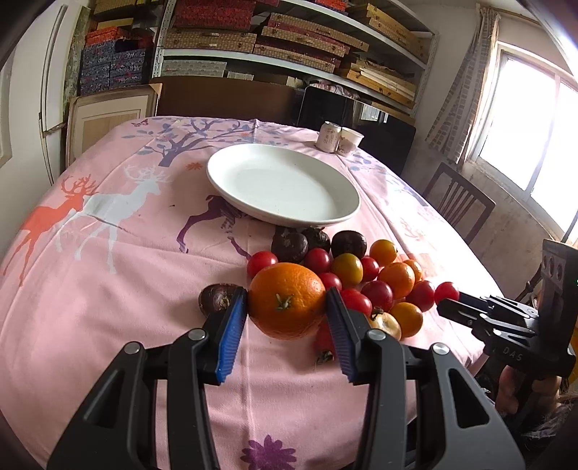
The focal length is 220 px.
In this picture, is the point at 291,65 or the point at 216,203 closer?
the point at 216,203

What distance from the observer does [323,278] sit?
21.5cm

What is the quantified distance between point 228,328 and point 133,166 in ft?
1.296

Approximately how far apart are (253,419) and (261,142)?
1.979 ft

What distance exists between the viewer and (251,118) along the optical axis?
120.7 cm

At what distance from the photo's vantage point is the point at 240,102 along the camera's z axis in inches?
44.64

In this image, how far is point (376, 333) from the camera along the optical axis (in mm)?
73

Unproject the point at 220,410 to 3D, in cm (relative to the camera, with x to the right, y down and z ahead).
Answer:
(-4.4, 11.6, 11.2)

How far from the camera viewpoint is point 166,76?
0.904 metres

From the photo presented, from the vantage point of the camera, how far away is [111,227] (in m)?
0.216

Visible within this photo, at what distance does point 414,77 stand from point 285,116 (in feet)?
4.103

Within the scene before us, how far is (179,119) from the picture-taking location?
1.920 feet

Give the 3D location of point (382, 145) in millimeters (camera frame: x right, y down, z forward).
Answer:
(713, -692, 1443)

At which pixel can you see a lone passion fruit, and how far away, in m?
(219, 298), 0.172 m

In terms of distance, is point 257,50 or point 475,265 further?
point 257,50

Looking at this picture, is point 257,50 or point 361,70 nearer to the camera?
point 257,50

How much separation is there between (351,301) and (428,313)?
0.145 m

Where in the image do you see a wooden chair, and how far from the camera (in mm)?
(457, 200), 816 mm

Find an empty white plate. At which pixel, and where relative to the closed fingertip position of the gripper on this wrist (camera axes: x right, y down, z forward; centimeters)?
(284,182), offset (-0.3, -13.5, 26.5)

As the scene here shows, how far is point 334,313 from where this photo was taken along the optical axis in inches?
3.90
